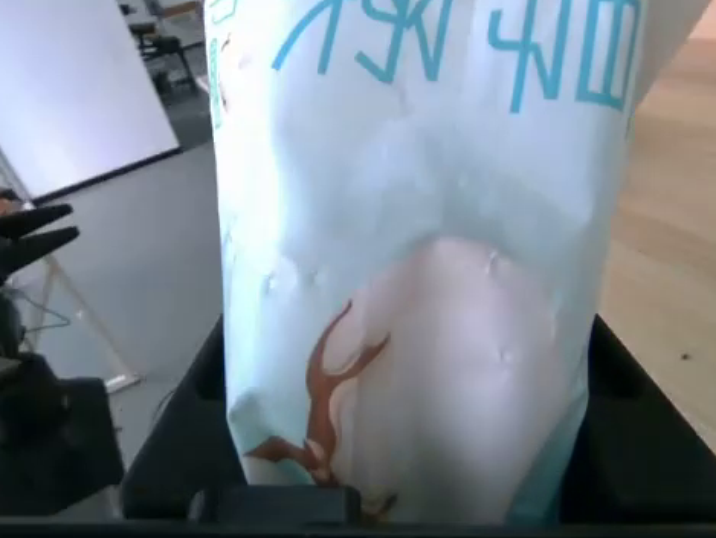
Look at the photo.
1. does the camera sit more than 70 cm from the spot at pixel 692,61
no
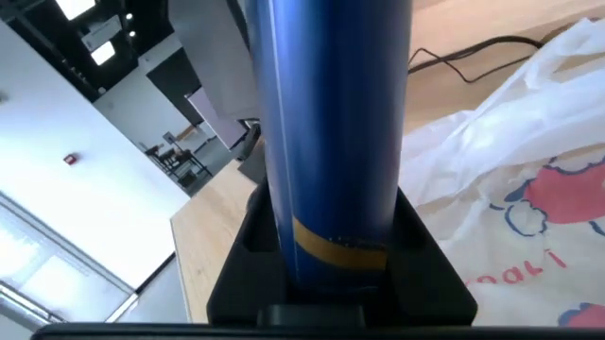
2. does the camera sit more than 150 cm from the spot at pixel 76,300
yes
